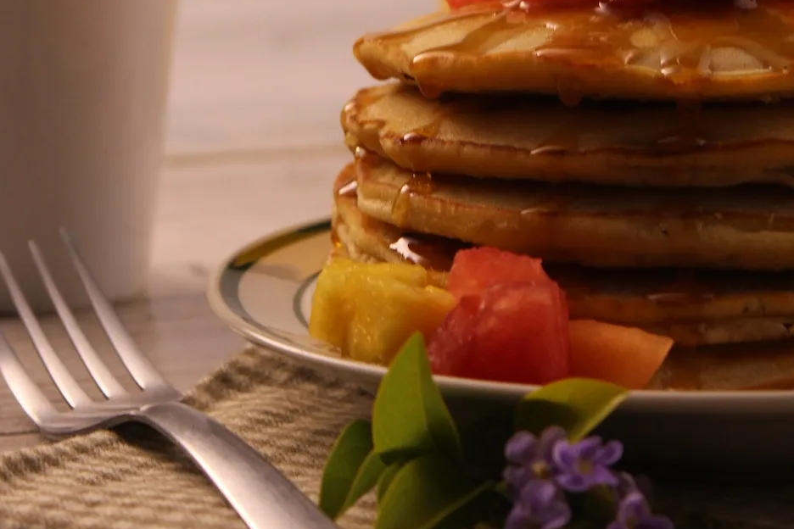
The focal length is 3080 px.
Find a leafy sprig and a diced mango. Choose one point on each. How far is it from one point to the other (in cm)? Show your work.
Leafy sprig: pixel (492, 469), depth: about 75.7 cm
Diced mango: pixel (375, 308), depth: about 79.6 cm
Difference in the image plane: about 4.6 cm
Depth difference = 79.6 - 75.7 = 3.9 cm
Total distance = sqrt(difference in the image plane^2 + depth difference^2) = sqrt(4.6^2 + 3.9^2) = 6.0 cm
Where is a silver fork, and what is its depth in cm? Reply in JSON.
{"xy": [226, 464], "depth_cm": 76.8}
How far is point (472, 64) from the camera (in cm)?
81.1
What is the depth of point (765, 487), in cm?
78.5
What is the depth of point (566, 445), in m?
0.727
